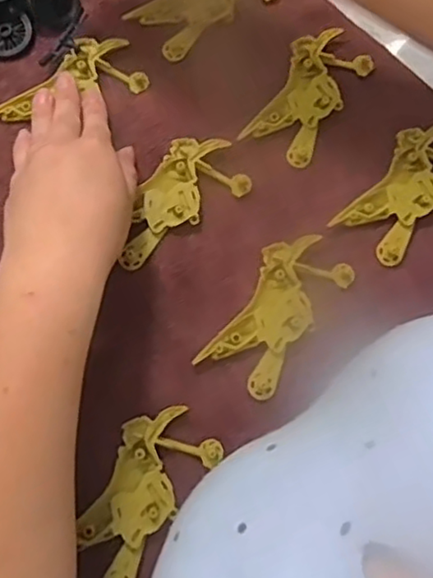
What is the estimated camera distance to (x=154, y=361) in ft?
1.289

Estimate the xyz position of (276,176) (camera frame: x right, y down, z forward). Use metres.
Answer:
(0.040, -0.076, 0.421)

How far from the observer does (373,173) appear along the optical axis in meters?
0.428

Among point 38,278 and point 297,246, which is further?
point 297,246

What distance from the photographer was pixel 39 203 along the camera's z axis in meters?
0.328

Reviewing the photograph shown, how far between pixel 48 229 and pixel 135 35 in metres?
0.188

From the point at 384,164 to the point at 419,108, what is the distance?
0.048m

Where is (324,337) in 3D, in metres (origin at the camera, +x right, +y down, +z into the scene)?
(0.065, 0.028, 0.405)

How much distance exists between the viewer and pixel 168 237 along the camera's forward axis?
16.03 inches

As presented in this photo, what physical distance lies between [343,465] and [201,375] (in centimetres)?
12.5

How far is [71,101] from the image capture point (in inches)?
15.82

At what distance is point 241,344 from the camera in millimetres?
396

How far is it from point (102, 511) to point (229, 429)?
84mm

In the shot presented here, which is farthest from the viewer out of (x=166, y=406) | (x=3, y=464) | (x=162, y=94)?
(x=162, y=94)

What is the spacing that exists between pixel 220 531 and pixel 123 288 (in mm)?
157

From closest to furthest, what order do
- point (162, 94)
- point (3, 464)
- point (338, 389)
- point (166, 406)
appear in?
point (3, 464) < point (338, 389) < point (166, 406) < point (162, 94)

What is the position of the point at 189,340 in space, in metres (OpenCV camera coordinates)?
(-0.017, 0.030, 0.400)

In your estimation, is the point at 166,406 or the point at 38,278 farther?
the point at 166,406

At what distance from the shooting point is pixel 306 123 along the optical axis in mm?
423

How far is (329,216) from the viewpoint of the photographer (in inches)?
16.55

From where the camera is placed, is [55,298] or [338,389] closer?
[55,298]

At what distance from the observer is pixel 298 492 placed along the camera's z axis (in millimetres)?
293

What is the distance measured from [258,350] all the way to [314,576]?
16.1cm
